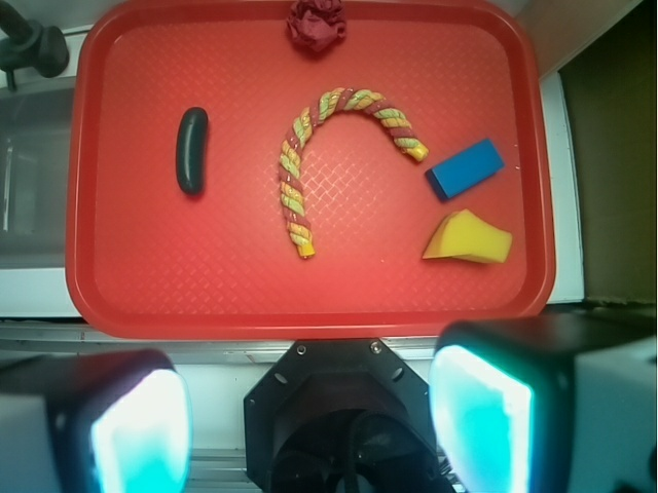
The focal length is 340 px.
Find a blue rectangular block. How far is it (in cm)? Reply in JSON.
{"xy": [465, 169], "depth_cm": 28.5}
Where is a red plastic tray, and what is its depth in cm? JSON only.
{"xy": [104, 298], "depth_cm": 28.4}
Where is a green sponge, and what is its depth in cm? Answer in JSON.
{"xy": [468, 239], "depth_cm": 27.0}
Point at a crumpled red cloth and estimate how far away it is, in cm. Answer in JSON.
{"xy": [316, 25], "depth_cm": 27.3}
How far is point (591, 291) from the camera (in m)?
0.30
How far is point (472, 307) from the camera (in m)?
0.29
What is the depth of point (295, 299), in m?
0.29
